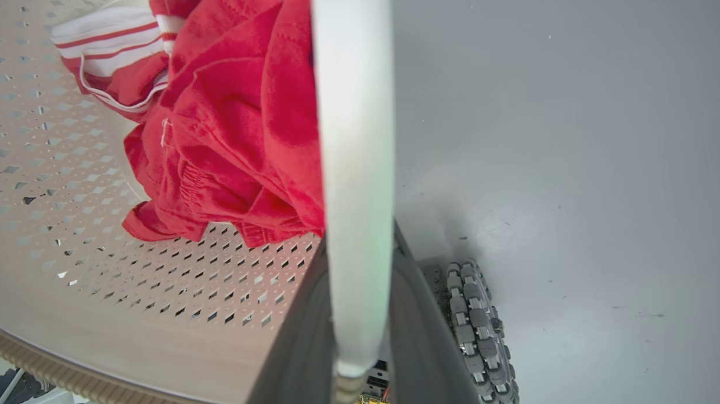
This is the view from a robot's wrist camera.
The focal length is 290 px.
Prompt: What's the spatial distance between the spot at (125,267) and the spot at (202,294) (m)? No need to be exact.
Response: 0.08

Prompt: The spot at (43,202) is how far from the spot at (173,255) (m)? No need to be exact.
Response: 0.12

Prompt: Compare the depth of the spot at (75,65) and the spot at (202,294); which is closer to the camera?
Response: spot at (202,294)

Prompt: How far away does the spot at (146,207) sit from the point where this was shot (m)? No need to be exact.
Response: 0.25

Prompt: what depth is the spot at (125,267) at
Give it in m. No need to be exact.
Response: 0.22

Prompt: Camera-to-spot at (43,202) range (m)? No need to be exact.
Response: 0.23

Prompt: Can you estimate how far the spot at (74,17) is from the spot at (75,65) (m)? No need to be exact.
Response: 0.04

